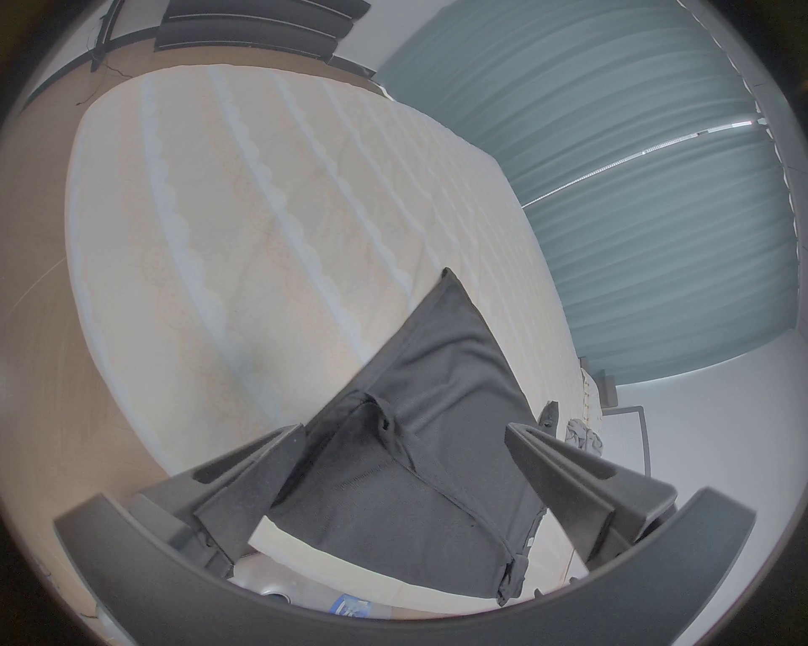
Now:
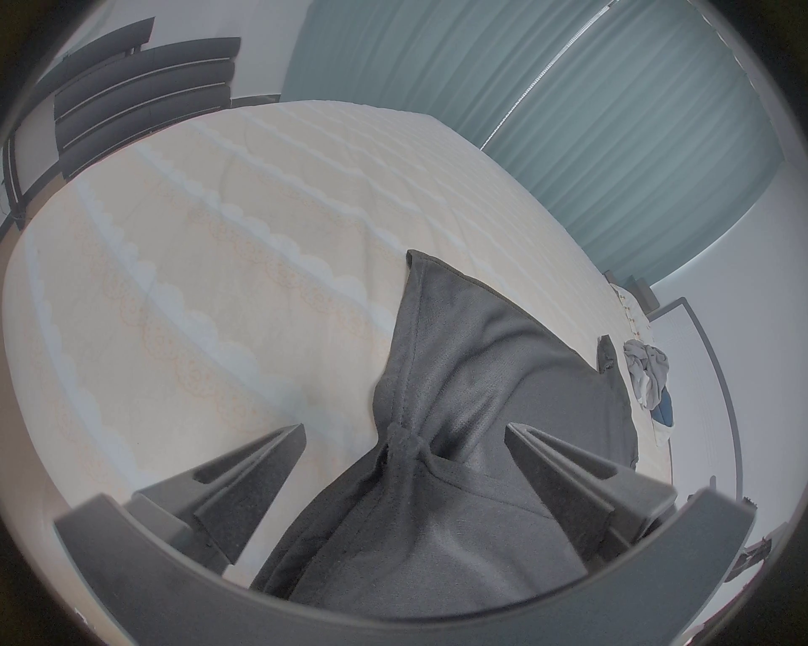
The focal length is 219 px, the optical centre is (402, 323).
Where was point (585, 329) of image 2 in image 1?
[540, 389]
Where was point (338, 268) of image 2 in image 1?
[399, 263]
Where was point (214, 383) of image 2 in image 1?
[310, 296]
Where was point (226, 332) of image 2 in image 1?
[326, 269]
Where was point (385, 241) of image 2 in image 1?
[430, 258]
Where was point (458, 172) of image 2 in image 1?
[496, 224]
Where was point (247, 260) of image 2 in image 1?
[349, 229]
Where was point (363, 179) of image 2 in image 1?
[430, 204]
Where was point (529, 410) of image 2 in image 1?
[478, 411]
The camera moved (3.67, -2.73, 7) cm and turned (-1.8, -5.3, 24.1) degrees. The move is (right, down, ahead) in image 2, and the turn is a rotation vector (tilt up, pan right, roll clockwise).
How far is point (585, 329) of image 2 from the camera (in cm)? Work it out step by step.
Same point in image 1: (540, 389)
Lens distortion: too large to triangulate
Depth: about 36.4 cm
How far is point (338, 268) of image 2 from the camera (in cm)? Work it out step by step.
Same point in image 1: (399, 263)
Lens distortion: small
With the camera's turn undone = (399, 263) rotated by (1.8, 5.3, -24.1) degrees = (393, 258)
Disparity in x = 393 - 338 = 55 px
Pixels from centre = 393 - 402 = -9 px
Depth = (focal length * move right - pixels from centre * move ahead) / disparity = (219 * 3.67 - (-9) * 7) / 55 = (803.73 - (-63)) / 55 = 866.73 / 55 = 15.8 cm
